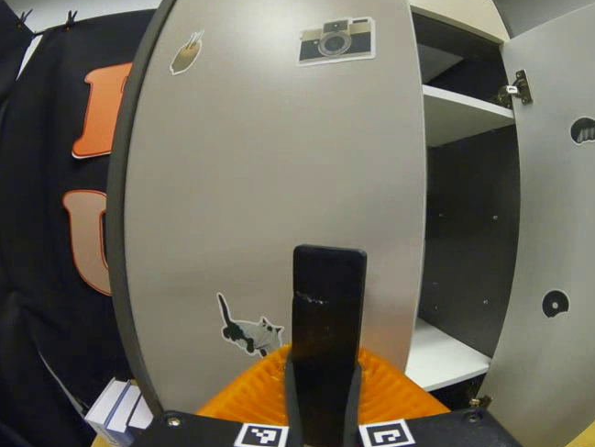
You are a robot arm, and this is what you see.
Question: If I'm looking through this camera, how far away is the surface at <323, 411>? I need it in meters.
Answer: Around 0.102 m.

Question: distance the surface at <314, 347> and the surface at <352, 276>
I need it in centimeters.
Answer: About 3.6 cm apart.

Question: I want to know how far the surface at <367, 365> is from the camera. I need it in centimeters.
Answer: Close to 10.3 cm.

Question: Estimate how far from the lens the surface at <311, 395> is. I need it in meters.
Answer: Depth: 0.103 m.

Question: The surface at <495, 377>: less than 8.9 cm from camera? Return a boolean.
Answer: False

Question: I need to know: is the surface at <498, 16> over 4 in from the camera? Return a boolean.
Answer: True

